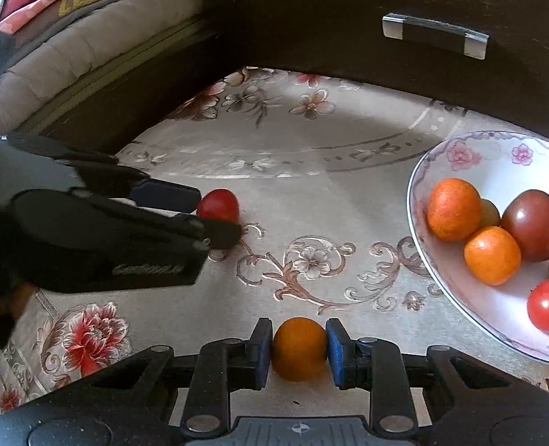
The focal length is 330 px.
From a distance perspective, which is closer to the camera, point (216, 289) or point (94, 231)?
point (94, 231)

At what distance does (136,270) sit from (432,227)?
0.493 ft

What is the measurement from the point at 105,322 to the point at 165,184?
10.1cm

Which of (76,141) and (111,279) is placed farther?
(76,141)

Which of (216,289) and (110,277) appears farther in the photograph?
(216,289)

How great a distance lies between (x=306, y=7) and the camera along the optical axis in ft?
0.931

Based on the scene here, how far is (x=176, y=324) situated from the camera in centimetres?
18.9

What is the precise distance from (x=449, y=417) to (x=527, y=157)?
24.0 centimetres

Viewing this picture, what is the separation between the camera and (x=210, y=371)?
0.077 metres

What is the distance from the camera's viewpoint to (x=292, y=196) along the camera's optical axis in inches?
9.56

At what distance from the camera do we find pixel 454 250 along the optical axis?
0.167 metres

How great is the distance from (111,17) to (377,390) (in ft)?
1.300

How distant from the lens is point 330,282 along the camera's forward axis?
19.2 cm

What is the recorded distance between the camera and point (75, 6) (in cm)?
24.7

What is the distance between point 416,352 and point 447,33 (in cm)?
23.9

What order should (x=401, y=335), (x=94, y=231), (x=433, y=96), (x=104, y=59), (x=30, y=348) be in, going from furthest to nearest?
(x=104, y=59), (x=433, y=96), (x=30, y=348), (x=401, y=335), (x=94, y=231)

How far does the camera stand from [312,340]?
12.3 cm

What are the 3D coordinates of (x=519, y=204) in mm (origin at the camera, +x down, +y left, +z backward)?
(-13, -139, -150)

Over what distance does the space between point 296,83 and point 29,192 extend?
299 millimetres

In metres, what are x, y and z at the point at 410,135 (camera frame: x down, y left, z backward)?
(-0.078, -0.117, -0.263)

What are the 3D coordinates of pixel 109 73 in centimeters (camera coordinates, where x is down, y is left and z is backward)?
(-17.6, 19.5, -32.2)

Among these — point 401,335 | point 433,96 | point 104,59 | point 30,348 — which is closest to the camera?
point 401,335

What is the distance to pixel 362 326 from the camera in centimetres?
17.0
